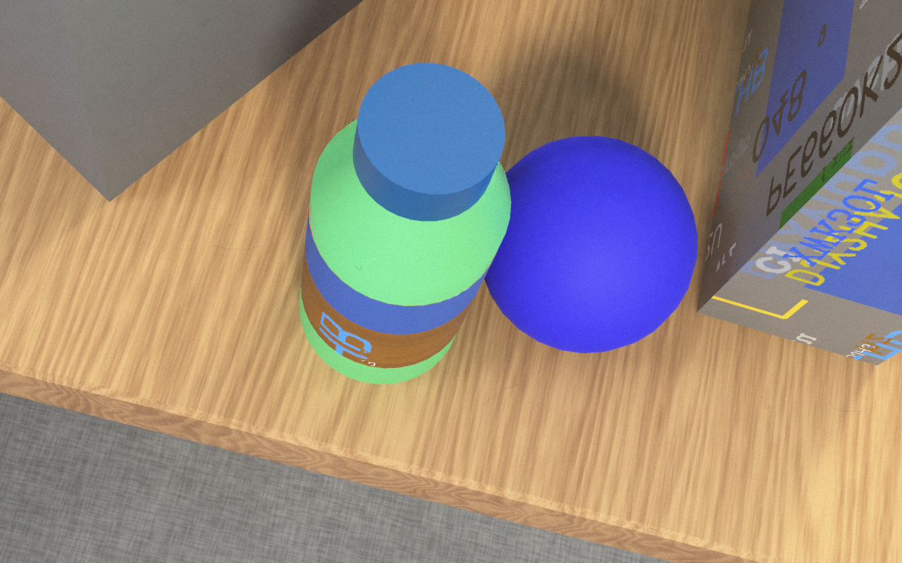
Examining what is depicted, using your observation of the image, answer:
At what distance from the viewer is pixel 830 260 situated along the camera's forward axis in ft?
0.998

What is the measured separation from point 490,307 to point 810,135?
0.332 ft

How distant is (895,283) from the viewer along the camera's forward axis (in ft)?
1.007

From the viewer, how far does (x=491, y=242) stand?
0.266 metres

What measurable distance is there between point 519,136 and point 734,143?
65 mm

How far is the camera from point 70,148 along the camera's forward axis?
32.7 centimetres

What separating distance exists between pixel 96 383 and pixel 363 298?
89mm

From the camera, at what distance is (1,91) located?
33.9cm

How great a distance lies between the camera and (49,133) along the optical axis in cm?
33.2

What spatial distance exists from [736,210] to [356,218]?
0.133 meters

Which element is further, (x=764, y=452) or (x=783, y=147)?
(x=764, y=452)

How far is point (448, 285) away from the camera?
265 mm

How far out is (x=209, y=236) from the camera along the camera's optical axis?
338 millimetres

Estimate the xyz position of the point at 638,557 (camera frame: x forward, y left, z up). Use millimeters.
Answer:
(984, -153, -226)

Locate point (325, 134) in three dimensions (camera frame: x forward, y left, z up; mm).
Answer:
(355, 37, 44)

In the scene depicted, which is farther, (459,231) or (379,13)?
(379,13)

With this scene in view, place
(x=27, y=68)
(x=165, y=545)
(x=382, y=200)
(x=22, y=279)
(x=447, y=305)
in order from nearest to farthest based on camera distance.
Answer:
1. (x=382, y=200)
2. (x=447, y=305)
3. (x=27, y=68)
4. (x=22, y=279)
5. (x=165, y=545)
